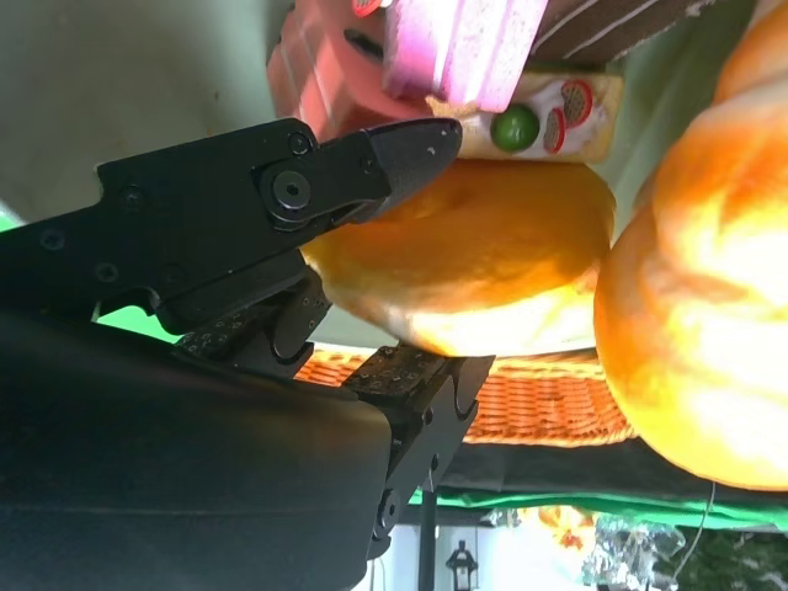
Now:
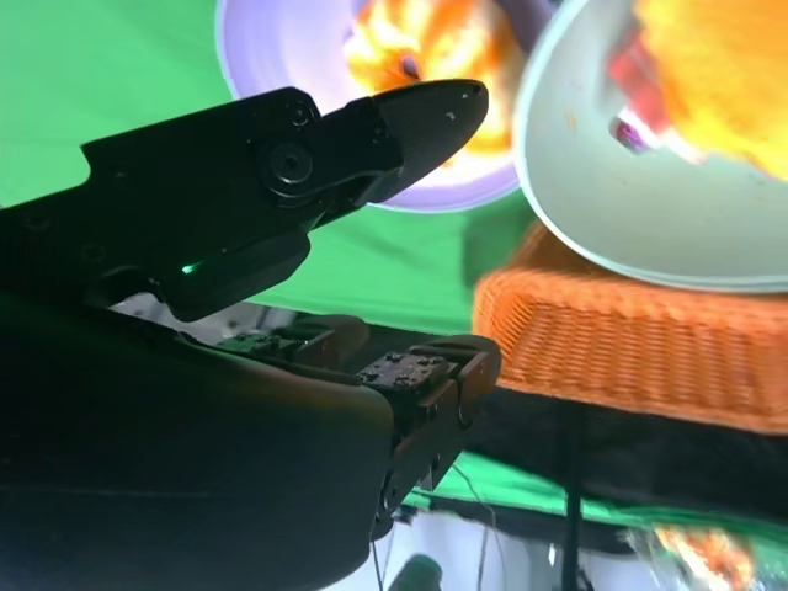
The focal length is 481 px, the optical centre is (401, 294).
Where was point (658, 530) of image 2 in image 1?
[517, 510]
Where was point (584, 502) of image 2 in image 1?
[439, 497]
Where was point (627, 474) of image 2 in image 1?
[482, 465]
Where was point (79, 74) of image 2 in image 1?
out of view
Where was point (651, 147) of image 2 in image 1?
hidden
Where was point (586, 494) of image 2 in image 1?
[444, 490]
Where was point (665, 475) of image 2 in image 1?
[518, 462]
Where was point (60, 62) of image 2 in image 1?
out of view
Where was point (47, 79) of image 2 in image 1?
out of view
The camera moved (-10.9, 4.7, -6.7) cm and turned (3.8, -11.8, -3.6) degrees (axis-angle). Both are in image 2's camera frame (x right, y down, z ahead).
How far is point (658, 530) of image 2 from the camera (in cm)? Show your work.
In image 1: (517, 510)
Lens distortion: small
Corrected for the turn = (517, 510) rotated by (-3.8, 11.8, 3.6) degrees = (618, 579)
Parallax in y = 579 − 530 = 49 px
Pixels from centre = 579 − 294 = 285 px
Depth = (focal length × move down − pixels from centre × move ahead) / parallax = (481 × 4.7 − 285 × (-6.7)) / 49 = (2260.7 − (-1909.5)) / 49 = 4170.2 / 49 = 85.1 cm
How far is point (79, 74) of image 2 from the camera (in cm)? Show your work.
In image 1: out of view, so can't triangulate
Estimated depth ≈ 32.4 cm
